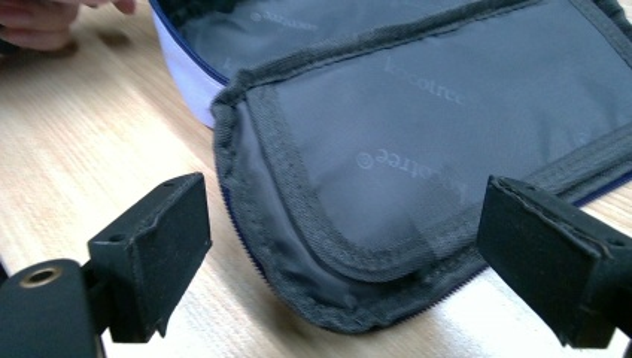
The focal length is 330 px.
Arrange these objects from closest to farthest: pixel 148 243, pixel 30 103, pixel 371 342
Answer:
pixel 148 243
pixel 371 342
pixel 30 103

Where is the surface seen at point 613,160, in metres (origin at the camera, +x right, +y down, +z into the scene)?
(0.139, -0.009, 0.151)

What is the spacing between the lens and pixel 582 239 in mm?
63

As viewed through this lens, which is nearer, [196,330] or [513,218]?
[513,218]

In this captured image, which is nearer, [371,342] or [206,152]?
[371,342]

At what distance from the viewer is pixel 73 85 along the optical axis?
7.62 inches

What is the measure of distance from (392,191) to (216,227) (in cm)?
7.9

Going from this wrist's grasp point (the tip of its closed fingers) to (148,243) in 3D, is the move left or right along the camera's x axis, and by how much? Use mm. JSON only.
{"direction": "left", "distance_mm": 43}

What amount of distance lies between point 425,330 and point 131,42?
9.49 inches

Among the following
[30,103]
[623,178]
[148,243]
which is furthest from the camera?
[30,103]

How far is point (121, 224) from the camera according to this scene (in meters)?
0.067

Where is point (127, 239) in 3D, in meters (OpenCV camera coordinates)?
(-0.036, 0.012, 0.062)

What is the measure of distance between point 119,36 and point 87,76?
4.2cm

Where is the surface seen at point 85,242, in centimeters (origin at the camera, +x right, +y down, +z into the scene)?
(-9.9, 2.7, 13.8)

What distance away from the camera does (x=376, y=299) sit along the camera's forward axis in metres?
0.120

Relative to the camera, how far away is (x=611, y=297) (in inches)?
2.42

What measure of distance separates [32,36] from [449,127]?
9.80 inches

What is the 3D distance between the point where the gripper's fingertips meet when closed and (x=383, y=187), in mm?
31

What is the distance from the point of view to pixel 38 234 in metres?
0.141

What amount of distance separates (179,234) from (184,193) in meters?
0.010

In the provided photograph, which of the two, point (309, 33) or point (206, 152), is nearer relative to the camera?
point (206, 152)

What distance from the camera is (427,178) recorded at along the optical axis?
141 millimetres

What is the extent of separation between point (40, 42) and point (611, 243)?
0.285 meters

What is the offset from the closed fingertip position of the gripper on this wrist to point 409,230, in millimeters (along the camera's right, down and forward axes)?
(29, 14, 17)

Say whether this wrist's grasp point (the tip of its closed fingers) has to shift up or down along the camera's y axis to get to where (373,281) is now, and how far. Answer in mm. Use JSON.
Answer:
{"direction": "down", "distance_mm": 30}

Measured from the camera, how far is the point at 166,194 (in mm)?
78

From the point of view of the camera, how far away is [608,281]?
60mm
